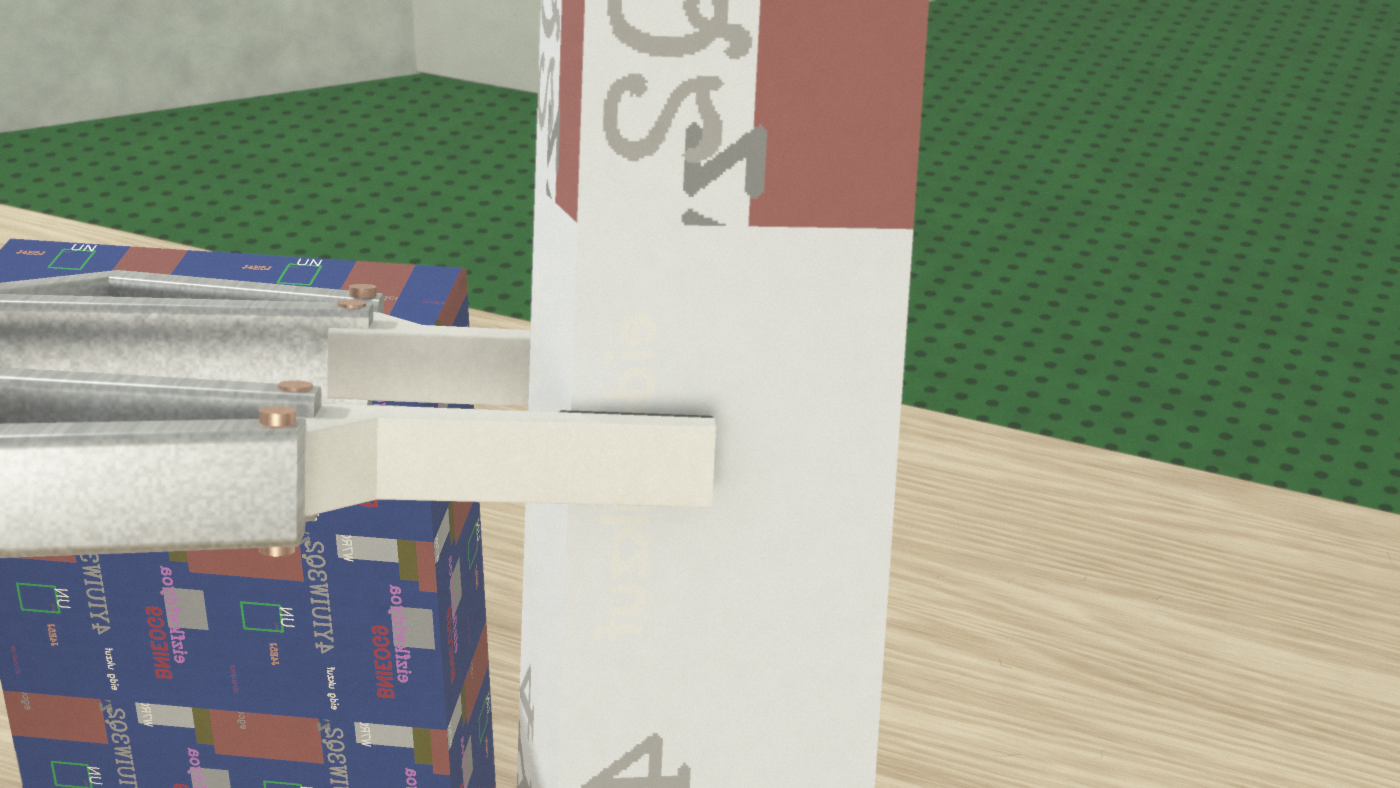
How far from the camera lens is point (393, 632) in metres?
0.468

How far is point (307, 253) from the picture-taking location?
2.643m

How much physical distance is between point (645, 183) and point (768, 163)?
1.7 cm

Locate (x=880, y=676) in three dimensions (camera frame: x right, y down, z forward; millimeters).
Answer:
(26, 40, 309)

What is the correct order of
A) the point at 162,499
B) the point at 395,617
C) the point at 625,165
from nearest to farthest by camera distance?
the point at 162,499
the point at 625,165
the point at 395,617

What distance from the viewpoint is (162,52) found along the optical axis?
2.973m

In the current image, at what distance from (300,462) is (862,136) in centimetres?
8.6

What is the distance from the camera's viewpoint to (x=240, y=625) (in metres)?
0.472

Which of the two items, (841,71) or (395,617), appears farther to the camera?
(395,617)

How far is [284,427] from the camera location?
0.266 meters

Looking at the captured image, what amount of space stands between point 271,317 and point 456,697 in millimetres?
171

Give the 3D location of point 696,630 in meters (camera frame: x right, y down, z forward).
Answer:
(0.000, 0.033, 0.302)

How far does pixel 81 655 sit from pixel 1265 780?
323 millimetres

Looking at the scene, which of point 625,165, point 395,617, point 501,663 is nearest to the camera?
point 625,165

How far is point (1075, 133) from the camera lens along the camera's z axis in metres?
2.958

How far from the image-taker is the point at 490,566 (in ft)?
2.262

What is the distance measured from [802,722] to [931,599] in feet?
1.220

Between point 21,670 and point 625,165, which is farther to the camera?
point 21,670

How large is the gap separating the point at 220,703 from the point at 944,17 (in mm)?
2954

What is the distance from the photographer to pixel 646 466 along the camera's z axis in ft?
0.939

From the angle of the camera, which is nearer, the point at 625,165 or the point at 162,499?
the point at 162,499

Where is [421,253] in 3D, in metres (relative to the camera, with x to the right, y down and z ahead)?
(-0.339, -0.171, 2.644)

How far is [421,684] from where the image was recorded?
0.474 metres
